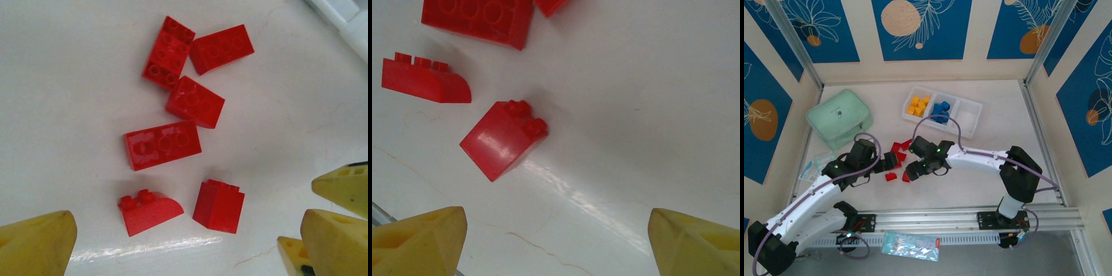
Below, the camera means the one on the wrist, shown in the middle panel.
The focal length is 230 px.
[INFO] the sloped red brick near 503,138 forward separation from the jaw tips along the approach axis: 1.8 inches
[INFO] gripper centering move for the sloped red brick near 503,138: left: 1.2 inches and up: 0.5 inches
